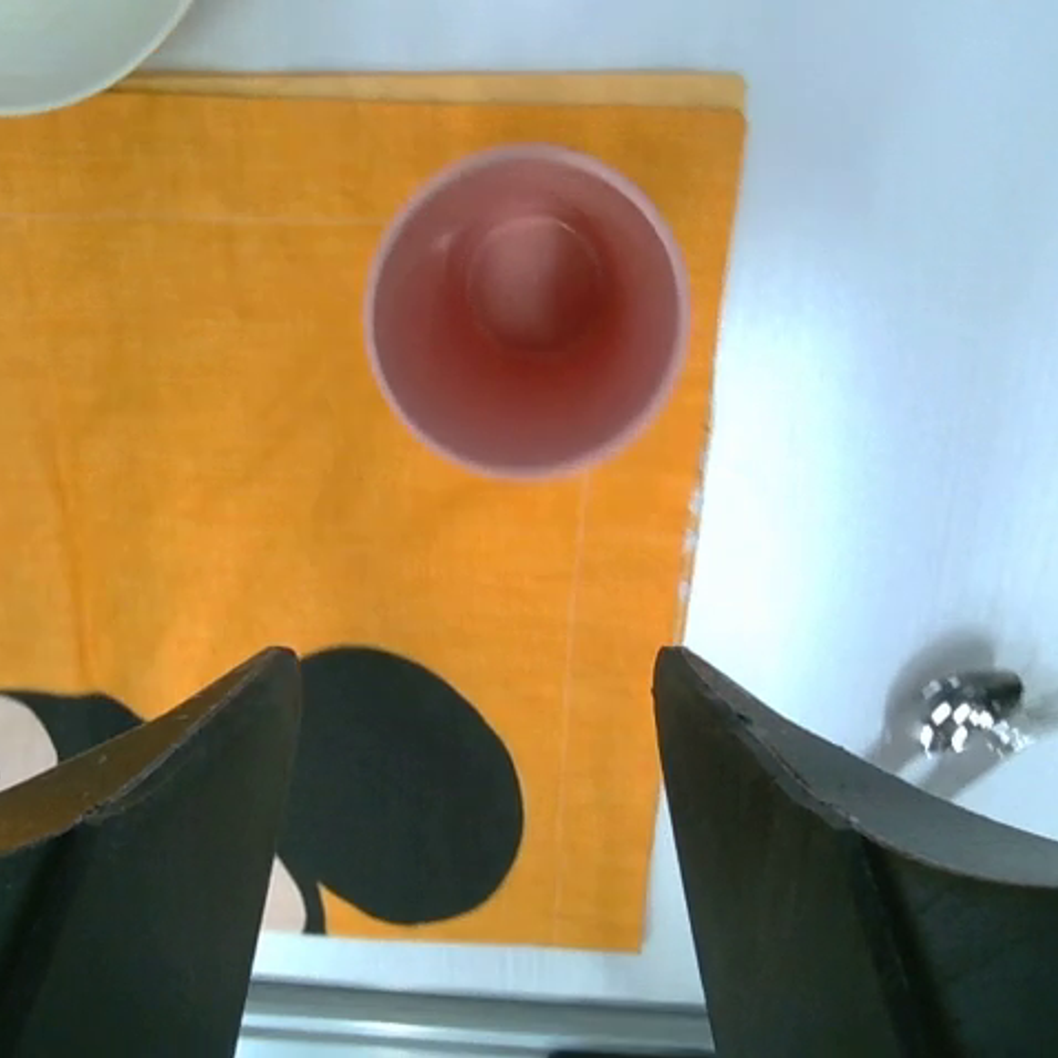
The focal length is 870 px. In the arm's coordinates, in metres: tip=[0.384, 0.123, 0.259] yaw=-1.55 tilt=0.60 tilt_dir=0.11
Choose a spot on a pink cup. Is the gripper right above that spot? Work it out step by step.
Pink cup: at (527, 282)
Going straight down, the gripper lands at: (513, 438)
Offset right in the image ≈ 0.005 m
Offset up in the image ≈ 0.065 m
Image right, in the arm's axes = (cos(yaw), sin(yaw)) = (cos(-1.55), sin(-1.55)) = (0.021, -1.000)
Image up, in the arm's axes = (-sin(yaw), cos(yaw)) = (1.000, 0.021)
Move = offset right · image right + offset up · image up = 0.005 · (0.021, -1.000) + 0.065 · (1.000, 0.021) = (0.065, -0.004) m
Goal = tip + move = (0.384, 0.123) + (0.065, -0.004) = (0.449, 0.119) m
Distance to move = √(0.065² + (-0.004)²) = 0.065 m
Lined up (within 0.02 m)? 0.065 ≥ 0.02, so no
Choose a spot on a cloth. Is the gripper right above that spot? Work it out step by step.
Cloth: at (100, 459)
Going straight down, the gripper lands at: (513, 438)
Offset right in the image ≈ -0.184 m
Offset up in the image ≈ -0.013 m
Image right, in the arm's axes = (cos(yaw), sin(yaw)) = (cos(-1.55), sin(-1.55)) = (0.021, -1.000)
Image up, in the arm's axes = (-sin(yaw), cos(yaw)) = (1.000, 0.021)
Move = offset right · image right + offset up · image up = -0.184 · (0.021, -1.000) + (-0.013) · (1.000, 0.021) = (-0.017, 0.184) m
Goal = tip + move = (0.384, 0.123) + (-0.017, 0.184) = (0.367, 0.307) m
Distance to move = √((-0.017)² + 0.184²) = 0.185 m
Lined up (within 0.02 m)? 0.185 ≥ 0.02, so no
